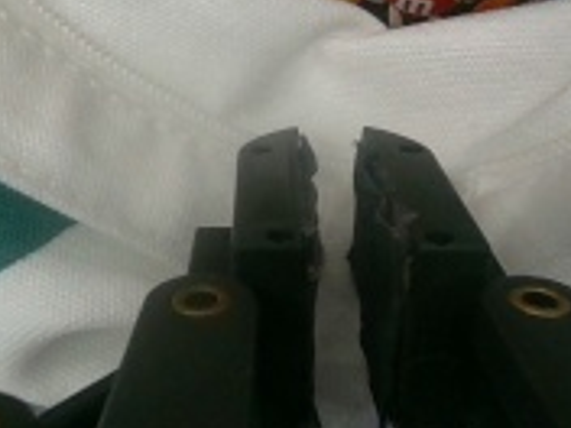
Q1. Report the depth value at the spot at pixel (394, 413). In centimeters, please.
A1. 7.8 cm

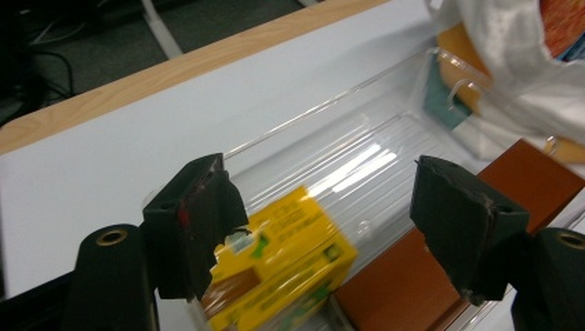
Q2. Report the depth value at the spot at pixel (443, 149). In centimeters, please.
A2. 28.9 cm

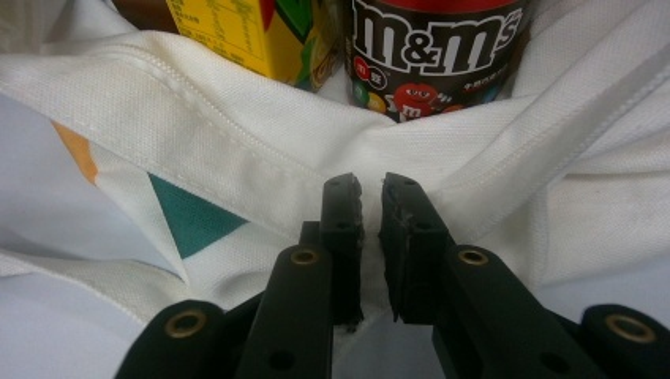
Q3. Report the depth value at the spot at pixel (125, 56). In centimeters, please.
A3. 10.6 cm

